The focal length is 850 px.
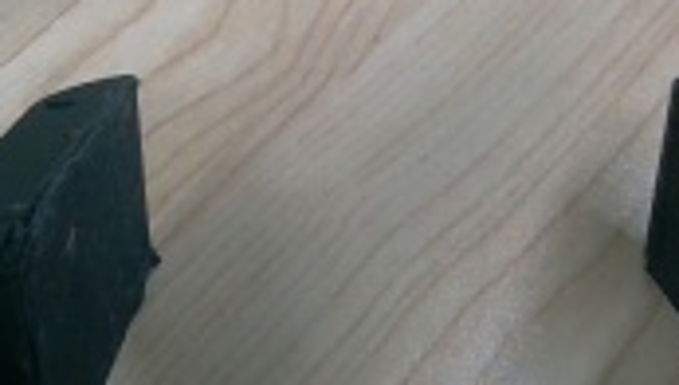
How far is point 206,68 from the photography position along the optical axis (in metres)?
0.118

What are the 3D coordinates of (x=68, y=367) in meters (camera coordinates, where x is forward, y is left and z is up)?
(0.075, 0.024, -0.015)

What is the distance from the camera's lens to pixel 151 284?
105mm

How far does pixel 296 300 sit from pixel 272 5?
44 millimetres

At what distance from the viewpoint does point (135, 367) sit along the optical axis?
0.331ft

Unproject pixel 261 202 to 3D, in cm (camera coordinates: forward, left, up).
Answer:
(10.9, 1.0, -0.1)

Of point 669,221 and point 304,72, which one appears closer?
point 669,221

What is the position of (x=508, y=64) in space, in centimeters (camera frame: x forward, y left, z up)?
(11.8, -2.4, 1.8)

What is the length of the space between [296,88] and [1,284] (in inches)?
2.31

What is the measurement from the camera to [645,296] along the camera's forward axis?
0.344 feet

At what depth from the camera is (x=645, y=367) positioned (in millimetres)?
101

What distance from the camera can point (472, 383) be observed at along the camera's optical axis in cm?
10.0

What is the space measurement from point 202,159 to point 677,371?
0.064 metres

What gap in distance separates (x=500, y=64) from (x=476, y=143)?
1.3cm

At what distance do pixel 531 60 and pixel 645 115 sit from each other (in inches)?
0.67

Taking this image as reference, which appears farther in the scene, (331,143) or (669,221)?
(331,143)

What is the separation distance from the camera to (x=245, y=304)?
0.104m

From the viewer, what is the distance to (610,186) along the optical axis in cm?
11.1

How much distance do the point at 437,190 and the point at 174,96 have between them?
38 mm

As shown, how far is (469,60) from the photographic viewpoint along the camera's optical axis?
0.118 metres
